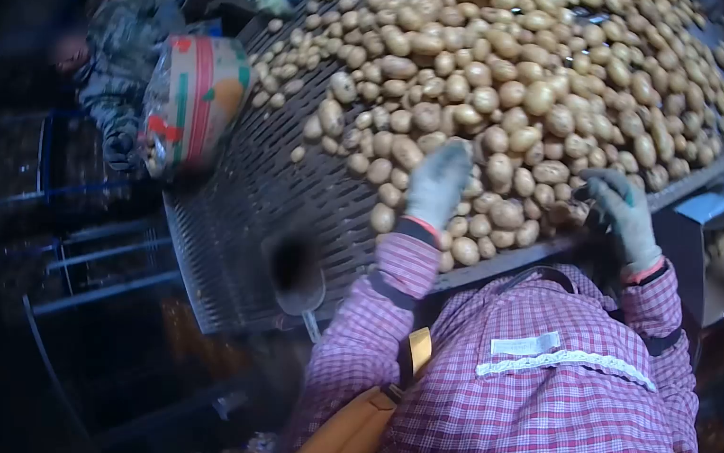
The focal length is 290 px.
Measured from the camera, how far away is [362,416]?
20.8cm

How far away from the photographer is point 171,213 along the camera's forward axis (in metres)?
1.21

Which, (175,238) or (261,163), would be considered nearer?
(261,163)

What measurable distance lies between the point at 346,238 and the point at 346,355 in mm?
416

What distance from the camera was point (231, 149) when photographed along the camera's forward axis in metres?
0.92

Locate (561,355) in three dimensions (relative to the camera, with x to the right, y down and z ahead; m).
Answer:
(0.161, 0.103, 0.177)

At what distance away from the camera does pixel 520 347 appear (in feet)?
0.71

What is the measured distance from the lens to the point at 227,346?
1866mm

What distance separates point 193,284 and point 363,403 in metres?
1.26

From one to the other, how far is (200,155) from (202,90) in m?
0.22

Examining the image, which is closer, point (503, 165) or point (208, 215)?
point (503, 165)

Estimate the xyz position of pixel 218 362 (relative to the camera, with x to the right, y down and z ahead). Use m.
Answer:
(-1.145, 1.080, 1.932)

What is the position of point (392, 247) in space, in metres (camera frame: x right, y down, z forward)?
(0.041, 0.029, 0.390)

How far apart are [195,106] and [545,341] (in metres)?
0.88

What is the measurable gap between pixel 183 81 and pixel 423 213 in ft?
2.34

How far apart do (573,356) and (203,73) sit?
36.20 inches

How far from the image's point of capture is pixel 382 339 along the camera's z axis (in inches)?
14.26

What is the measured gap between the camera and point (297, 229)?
802 millimetres

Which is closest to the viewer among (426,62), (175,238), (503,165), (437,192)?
(437,192)

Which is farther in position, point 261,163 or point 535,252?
point 261,163

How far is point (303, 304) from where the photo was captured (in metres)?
0.74

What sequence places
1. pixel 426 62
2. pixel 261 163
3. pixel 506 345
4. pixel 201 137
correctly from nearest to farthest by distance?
pixel 506 345 < pixel 426 62 < pixel 201 137 < pixel 261 163

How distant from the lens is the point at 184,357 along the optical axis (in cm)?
193.9
